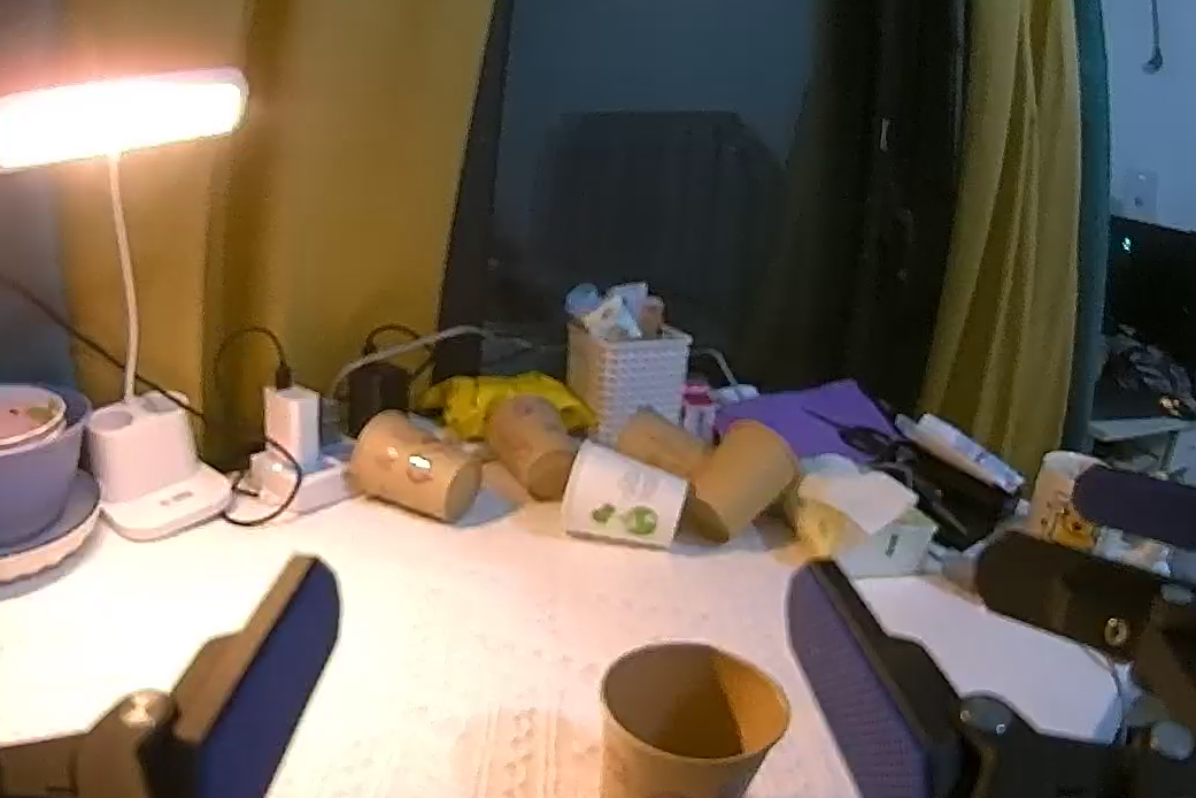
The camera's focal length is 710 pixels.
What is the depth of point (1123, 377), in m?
1.258
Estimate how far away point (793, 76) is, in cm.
107.1
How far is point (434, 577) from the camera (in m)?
0.452
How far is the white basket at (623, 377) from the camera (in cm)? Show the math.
Actual span: about 11.4 cm
Opposite edges: (568, 383), (682, 387)
Span in pixels = sqrt((682 - 568)^2 + (387 - 383)^2) = 114 px
Distance = focal length * actual span / span in pixels = 710 * 11.4 / 114 = 71.0 cm
